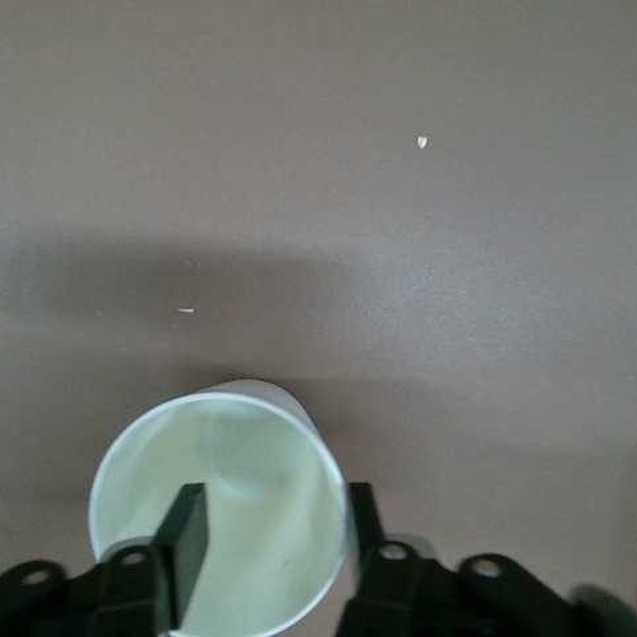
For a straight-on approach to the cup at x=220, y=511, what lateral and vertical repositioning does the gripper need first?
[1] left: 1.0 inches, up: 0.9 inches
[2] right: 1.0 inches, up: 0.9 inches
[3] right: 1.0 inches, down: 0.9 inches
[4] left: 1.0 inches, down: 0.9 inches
4
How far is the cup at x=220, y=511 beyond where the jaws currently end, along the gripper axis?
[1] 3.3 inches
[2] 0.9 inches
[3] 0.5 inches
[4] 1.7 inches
4
